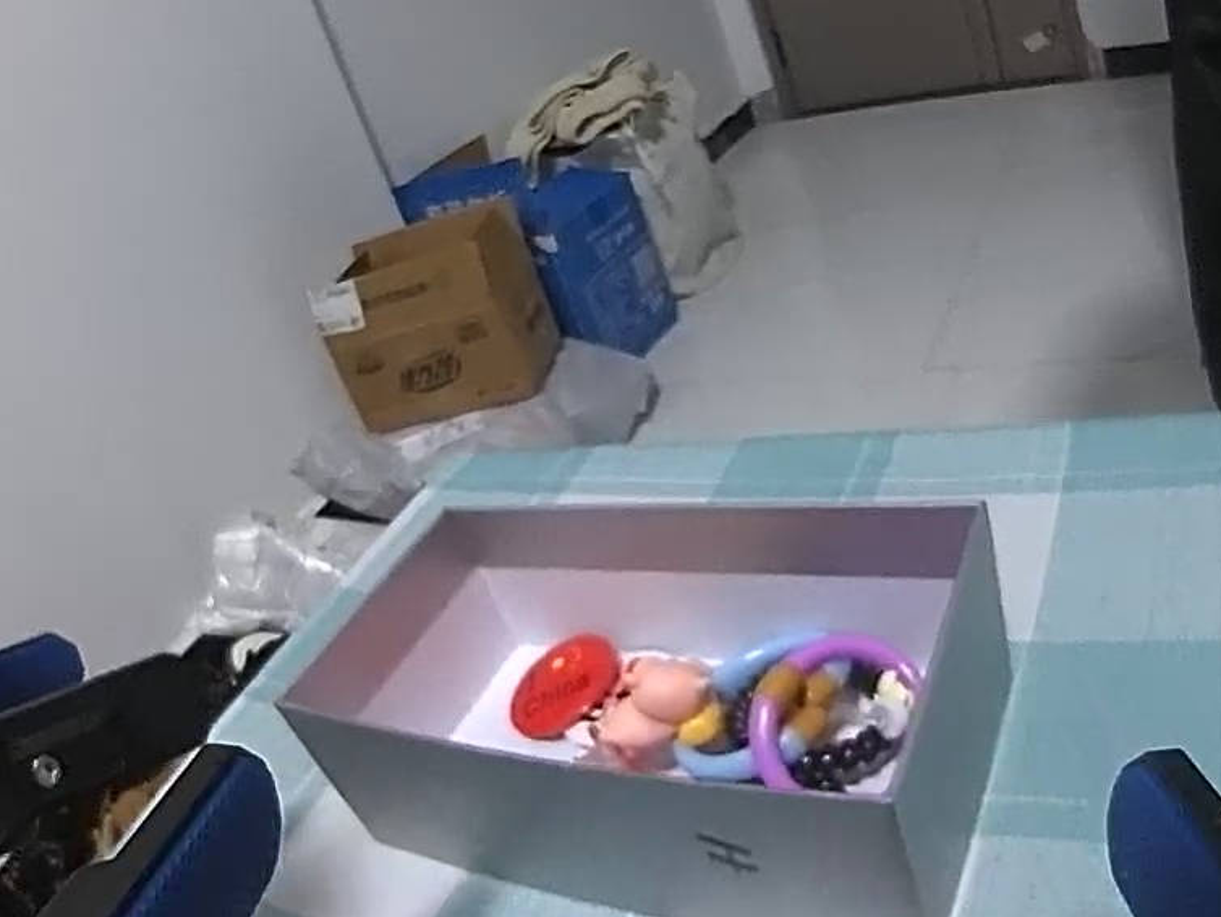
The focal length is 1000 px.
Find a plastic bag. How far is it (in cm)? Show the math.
Pixel: (596, 396)
Edges: (307, 485), (651, 373)
Size in the image = √((651 − 307)² + (485 − 373)²) = 362 px
True size ≈ 49.4 cm
Depth = focal length × true size / size in the image = 1000 × 49.4 / 362 = 136.5 cm
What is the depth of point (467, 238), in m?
1.180
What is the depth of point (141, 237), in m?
1.062
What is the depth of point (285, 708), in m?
0.259
